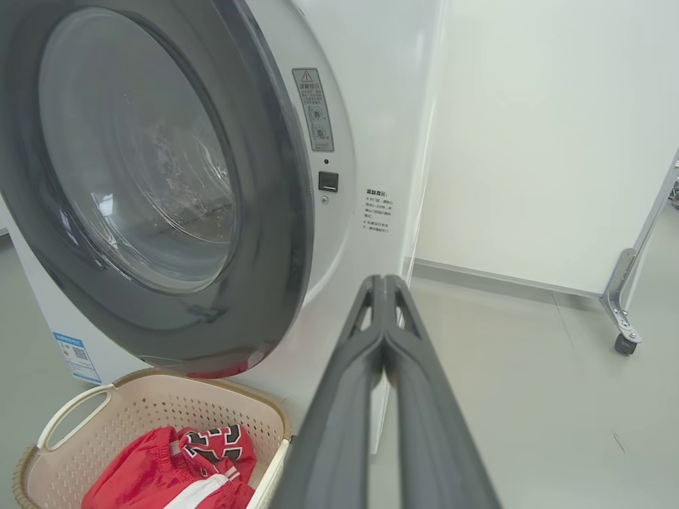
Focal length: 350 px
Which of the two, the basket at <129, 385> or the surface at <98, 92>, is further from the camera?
the basket at <129, 385>
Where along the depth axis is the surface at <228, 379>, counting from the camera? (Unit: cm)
56.0 centimetres
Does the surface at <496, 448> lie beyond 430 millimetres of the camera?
yes
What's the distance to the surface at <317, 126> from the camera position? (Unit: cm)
38.1 centimetres
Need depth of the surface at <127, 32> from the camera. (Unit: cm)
37.4 centimetres
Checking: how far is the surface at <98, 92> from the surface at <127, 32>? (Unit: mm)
99 millimetres
